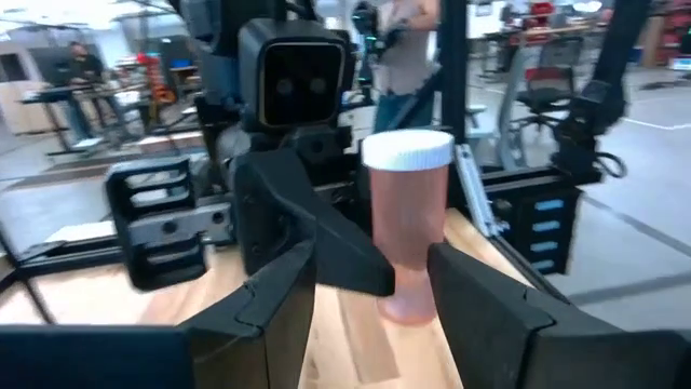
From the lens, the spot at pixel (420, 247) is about 0.120 m away.
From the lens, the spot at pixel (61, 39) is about 4.322 m away.
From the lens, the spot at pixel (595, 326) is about 0.060 m away.
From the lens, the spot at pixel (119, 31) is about 4.485 m away.
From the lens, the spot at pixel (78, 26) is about 4.347 m away.
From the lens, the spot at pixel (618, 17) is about 0.529 m away.
